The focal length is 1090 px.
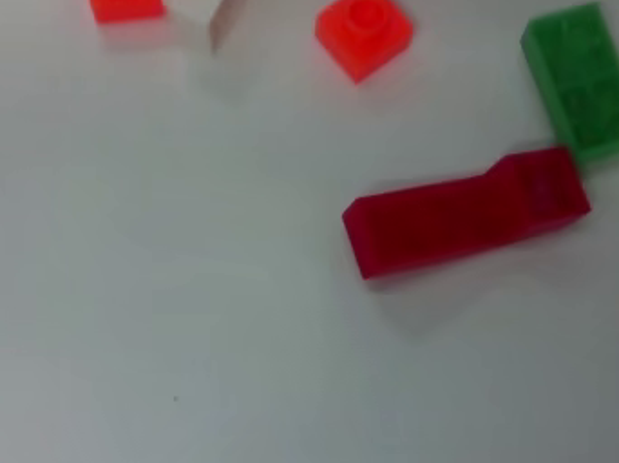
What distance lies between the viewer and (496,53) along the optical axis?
244mm

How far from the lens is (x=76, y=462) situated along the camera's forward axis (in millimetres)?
215

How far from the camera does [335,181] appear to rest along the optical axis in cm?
23.4

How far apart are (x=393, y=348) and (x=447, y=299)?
0.051ft

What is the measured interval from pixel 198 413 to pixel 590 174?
97mm

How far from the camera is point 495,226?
22.3 cm

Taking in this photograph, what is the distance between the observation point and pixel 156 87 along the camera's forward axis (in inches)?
9.44

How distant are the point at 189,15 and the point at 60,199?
0.047 m

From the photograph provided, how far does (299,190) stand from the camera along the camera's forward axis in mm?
234

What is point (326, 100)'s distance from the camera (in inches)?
9.45

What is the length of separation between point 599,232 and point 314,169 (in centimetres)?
6.1

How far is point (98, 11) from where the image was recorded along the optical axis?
238 millimetres

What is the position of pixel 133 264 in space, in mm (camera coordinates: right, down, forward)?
(-37, 7, 227)

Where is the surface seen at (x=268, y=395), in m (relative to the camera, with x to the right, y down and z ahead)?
(-0.008, 0.033, 0.220)

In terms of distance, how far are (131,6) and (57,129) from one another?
1.22 inches

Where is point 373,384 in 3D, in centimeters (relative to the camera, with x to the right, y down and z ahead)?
(1.3, 3.1, 22.1)

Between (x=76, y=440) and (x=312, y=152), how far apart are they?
0.078 m

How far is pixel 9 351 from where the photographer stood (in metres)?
0.221
